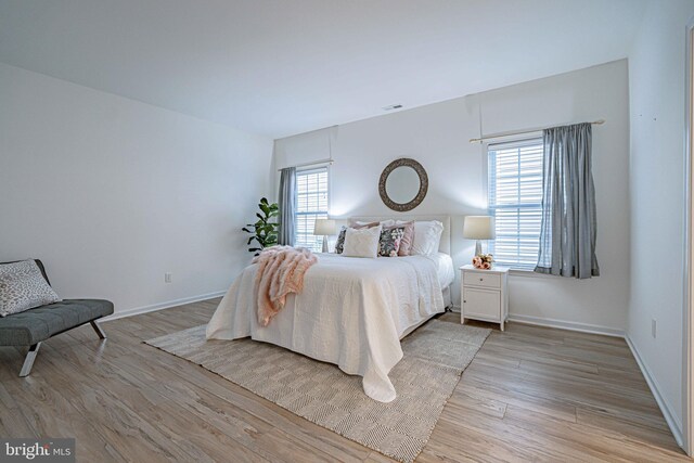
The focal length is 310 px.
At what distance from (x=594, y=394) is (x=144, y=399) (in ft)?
9.66

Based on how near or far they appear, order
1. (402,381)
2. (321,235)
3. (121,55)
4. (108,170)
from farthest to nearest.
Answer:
(321,235) → (108,170) → (121,55) → (402,381)

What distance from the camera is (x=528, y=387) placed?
2.15 m

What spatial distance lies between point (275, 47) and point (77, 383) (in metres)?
3.07

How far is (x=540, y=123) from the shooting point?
11.3 feet

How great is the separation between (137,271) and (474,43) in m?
4.61

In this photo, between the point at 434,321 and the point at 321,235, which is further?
the point at 321,235

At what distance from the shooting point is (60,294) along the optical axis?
3.46 meters

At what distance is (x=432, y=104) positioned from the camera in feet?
13.6

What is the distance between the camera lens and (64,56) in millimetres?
2961

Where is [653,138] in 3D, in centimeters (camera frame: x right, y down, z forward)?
(216, -66, 220)

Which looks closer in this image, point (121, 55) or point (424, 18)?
point (424, 18)

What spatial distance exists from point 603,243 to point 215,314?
3.93 m

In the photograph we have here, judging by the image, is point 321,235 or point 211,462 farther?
point 321,235

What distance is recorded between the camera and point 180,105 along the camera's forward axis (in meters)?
4.21

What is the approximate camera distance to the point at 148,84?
3.55m

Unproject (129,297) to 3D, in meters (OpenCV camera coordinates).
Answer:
(-2.77, 0.84, 3.98)

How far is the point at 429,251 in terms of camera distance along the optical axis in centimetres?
370

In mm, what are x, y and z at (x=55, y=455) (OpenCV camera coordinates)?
(-1446, 1115, 1550)

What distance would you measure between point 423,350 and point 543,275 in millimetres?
1719

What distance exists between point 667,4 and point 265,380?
11.8 ft

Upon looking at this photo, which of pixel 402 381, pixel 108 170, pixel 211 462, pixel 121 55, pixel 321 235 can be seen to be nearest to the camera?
pixel 211 462

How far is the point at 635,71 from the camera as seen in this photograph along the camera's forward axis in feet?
8.91
